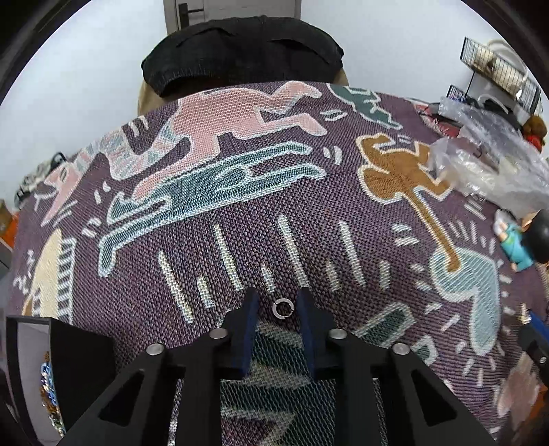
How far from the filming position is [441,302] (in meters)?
0.123

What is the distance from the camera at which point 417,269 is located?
0.138 meters

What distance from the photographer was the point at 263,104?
0.242 metres

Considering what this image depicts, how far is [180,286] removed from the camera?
132 millimetres

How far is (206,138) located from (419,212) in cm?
24.5

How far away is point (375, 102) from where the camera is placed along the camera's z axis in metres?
0.279

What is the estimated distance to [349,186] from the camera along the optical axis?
0.180 meters

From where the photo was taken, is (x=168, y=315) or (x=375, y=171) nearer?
(x=168, y=315)

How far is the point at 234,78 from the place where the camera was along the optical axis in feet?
1.205

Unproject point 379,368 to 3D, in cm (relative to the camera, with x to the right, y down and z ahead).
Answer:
(3.8, 4.8, 6.0)

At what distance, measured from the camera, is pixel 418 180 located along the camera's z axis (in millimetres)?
191

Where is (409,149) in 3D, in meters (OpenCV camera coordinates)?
(0.178, -0.120, 0.224)

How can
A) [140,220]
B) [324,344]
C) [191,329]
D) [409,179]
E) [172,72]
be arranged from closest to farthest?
[324,344], [191,329], [140,220], [409,179], [172,72]

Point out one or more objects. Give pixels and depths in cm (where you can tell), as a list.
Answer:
- patterned woven cloth (343, 192): 17.7 cm
- black cushion (240, 51)
- small silver ring (283, 308)

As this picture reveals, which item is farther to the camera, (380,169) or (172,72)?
(172,72)

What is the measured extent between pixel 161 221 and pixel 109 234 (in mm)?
59

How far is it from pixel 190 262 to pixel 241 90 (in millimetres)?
233

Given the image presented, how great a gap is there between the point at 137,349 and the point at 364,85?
4.003ft
